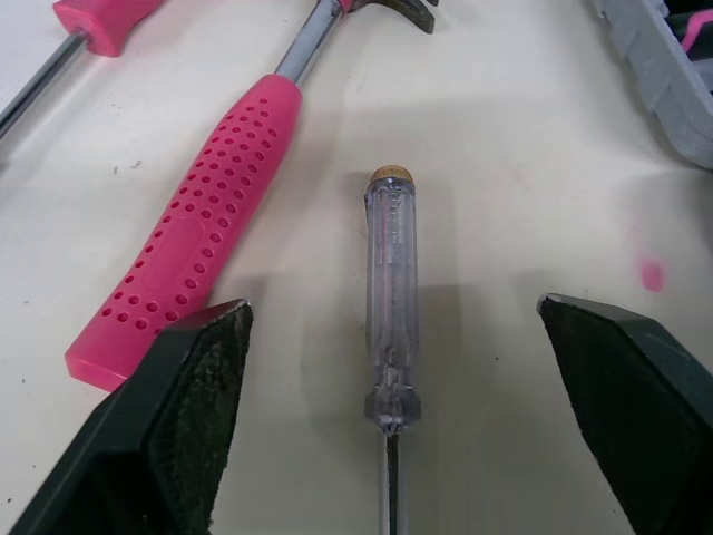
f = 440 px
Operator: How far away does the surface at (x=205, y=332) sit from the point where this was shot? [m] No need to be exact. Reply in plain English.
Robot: The surface at (x=205, y=332) lies at roughly 0.07m from the camera.
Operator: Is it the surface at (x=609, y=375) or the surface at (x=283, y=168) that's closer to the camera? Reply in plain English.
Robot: Comparing the surface at (x=609, y=375) and the surface at (x=283, y=168), the smaller distance from the camera belongs to the surface at (x=609, y=375).
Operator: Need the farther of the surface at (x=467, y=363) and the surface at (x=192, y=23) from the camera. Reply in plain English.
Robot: In this photo, of the surface at (x=467, y=363) and the surface at (x=192, y=23), the more distant one is the surface at (x=192, y=23).
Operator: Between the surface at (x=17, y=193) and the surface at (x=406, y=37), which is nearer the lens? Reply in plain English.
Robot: Comparing the surface at (x=406, y=37) and the surface at (x=17, y=193), the smaller distance from the camera belongs to the surface at (x=17, y=193).
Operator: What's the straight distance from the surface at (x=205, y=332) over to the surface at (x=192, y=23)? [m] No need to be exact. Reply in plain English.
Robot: The distance of the surface at (x=205, y=332) from the surface at (x=192, y=23) is about 0.14m.
